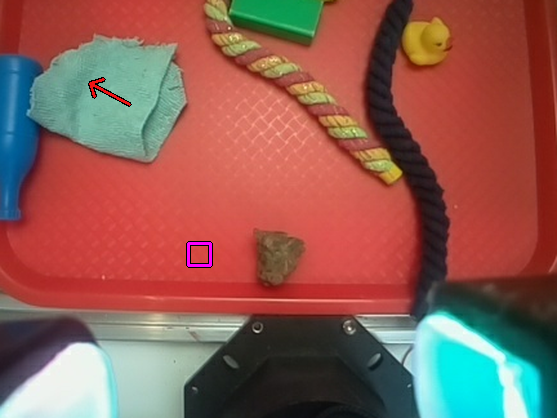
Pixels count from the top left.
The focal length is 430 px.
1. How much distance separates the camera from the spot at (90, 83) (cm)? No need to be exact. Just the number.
27
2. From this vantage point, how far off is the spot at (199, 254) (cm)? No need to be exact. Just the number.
28
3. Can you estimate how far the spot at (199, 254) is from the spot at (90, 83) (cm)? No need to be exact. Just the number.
14
